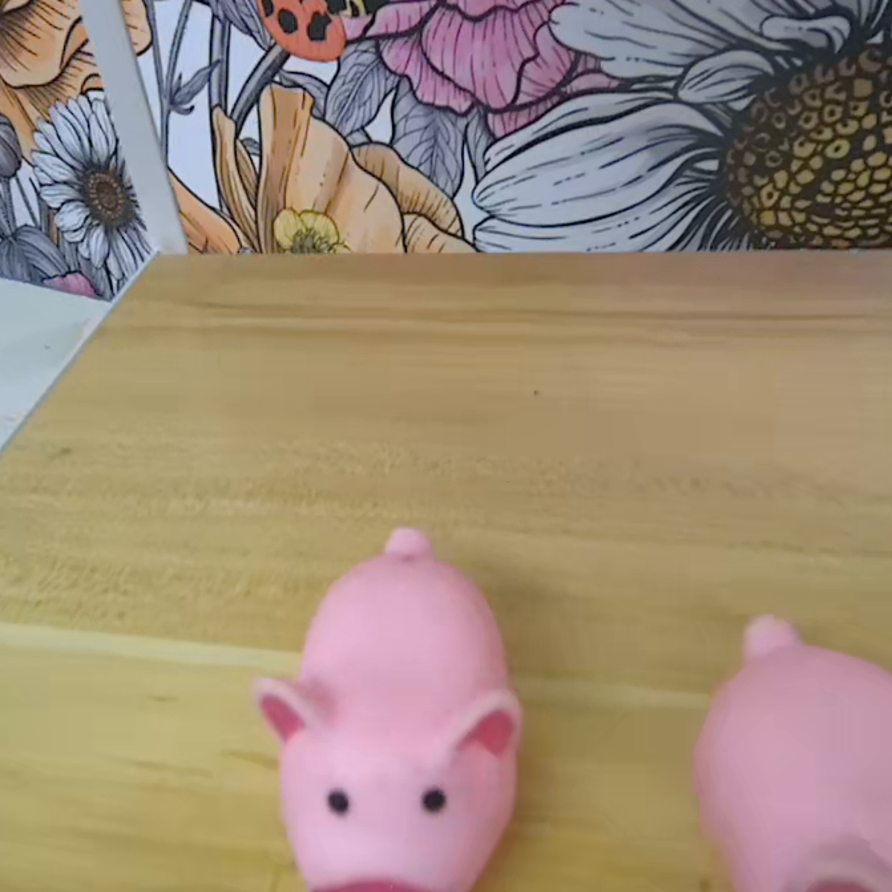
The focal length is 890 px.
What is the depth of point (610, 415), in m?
0.188
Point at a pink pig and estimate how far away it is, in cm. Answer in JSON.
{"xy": [395, 718], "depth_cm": 10.8}
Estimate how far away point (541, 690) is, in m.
0.140
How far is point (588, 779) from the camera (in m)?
0.128
